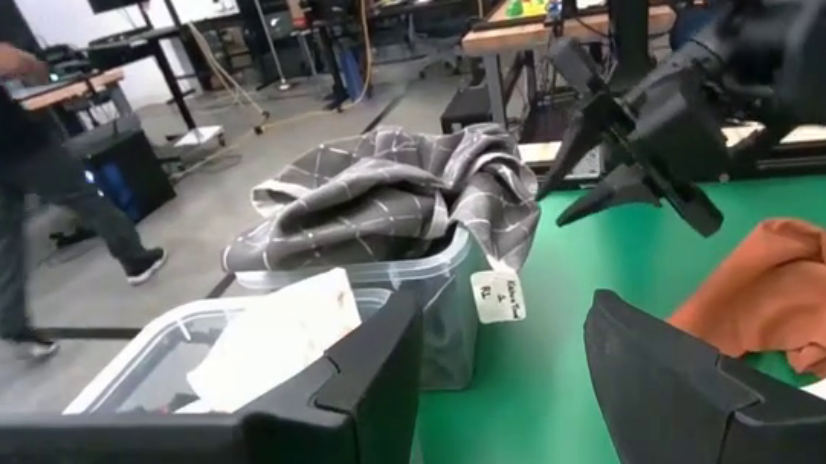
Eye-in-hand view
The cloth located at <809, 295>: nearer than 50 centimetres to the end effector's fingertips? (Y/N) -> Y
